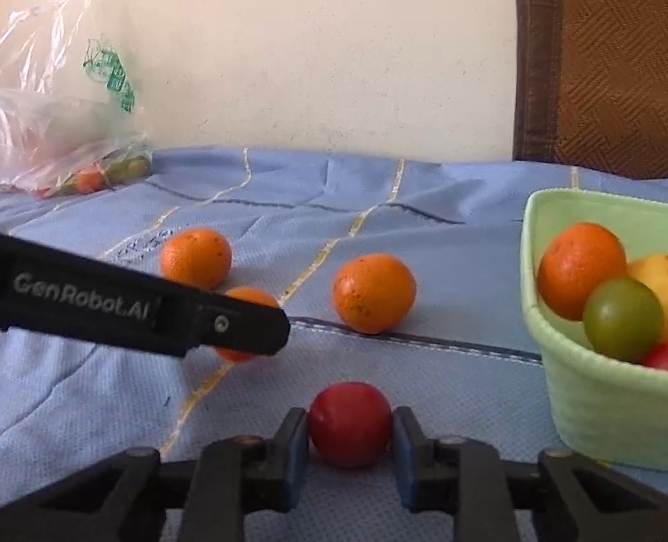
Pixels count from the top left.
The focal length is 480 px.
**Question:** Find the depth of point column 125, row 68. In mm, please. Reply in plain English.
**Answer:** Roughly 514 millimetres.

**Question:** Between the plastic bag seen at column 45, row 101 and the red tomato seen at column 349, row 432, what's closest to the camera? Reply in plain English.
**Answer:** the red tomato

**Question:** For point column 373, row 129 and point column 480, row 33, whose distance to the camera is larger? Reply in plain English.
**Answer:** point column 373, row 129

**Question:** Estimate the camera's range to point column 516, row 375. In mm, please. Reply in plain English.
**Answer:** 191 millimetres or so.

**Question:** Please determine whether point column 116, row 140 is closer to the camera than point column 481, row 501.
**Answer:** No.

